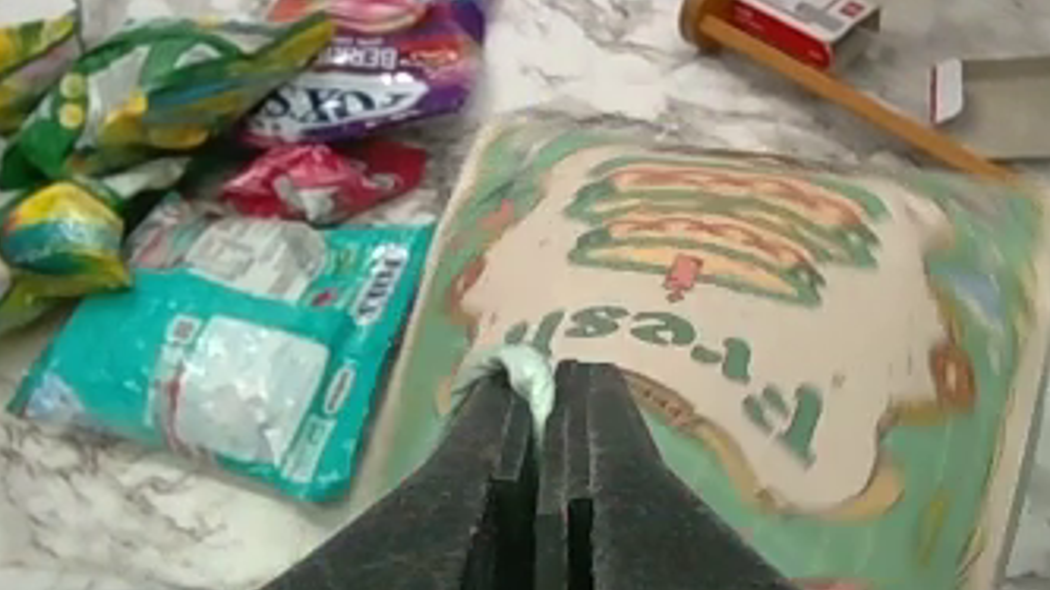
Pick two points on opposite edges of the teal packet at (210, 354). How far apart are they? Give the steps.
Real size ≈ 11.1 cm
Endpoints: (183, 451), (250, 220)
Size in pixels = sqrt((250 - 183)^2 + (451 - 220)^2) = 241 px
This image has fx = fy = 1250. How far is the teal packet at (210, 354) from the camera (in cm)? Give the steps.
Distance = focal length * real size / size in pixels = 1250 * 11.1 / 241 = 57.6 cm
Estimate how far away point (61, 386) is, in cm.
54.1
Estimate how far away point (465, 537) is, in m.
0.09
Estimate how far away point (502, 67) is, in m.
0.67
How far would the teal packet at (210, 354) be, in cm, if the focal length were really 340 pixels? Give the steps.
Distance = focal length * real size / size in pixels = 340 * 11.1 / 241 = 15.7 cm
